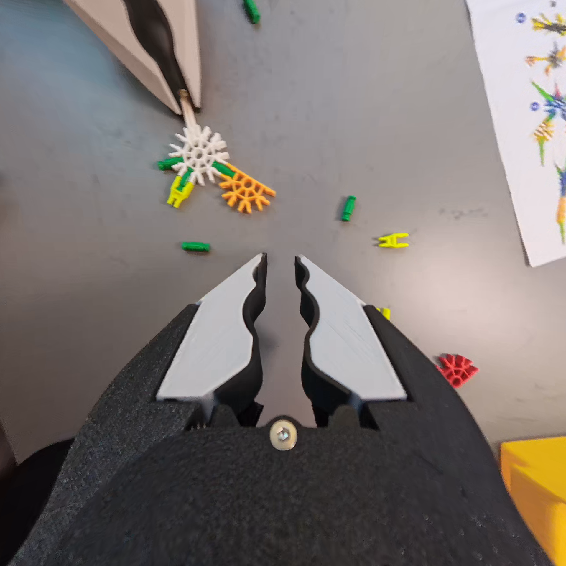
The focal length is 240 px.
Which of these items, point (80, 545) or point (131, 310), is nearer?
point (80, 545)

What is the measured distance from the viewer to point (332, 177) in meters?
0.169

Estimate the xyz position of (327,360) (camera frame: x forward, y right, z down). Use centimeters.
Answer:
(7.3, 1.4, 2.4)

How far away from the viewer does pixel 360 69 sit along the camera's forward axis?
0.166 meters

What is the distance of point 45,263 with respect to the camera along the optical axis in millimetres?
162

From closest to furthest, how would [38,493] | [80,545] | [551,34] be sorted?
[80,545] < [38,493] < [551,34]

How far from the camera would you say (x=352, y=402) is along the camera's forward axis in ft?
0.208

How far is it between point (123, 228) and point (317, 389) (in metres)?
0.167

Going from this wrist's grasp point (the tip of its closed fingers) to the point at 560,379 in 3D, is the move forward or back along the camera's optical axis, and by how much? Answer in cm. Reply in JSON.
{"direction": "forward", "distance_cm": 3.0}

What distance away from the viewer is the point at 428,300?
0.176 meters

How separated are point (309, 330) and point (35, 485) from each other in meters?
0.208

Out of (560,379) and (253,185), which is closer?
(253,185)

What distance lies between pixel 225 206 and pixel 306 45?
124mm

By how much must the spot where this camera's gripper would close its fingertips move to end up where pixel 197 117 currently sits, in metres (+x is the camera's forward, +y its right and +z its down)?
(0.010, -0.059, -0.099)

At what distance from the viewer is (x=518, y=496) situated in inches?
6.00

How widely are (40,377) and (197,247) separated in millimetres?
141

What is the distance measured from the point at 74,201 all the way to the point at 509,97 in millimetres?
316

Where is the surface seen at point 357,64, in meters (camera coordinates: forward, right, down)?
(0.166, 0.052, -0.153)

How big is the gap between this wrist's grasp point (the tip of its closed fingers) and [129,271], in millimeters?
108

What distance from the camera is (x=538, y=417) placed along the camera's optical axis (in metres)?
0.183

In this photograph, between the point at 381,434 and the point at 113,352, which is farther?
the point at 113,352

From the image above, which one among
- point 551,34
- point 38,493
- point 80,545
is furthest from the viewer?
point 551,34

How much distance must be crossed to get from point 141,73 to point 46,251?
0.129 metres

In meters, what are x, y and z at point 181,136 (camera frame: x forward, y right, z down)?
(0.160, -0.068, -0.098)

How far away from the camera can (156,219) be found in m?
0.165

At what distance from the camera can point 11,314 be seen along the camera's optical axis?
0.162 m

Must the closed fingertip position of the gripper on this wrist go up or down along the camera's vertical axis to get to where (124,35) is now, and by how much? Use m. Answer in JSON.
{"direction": "up", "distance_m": 0.113}
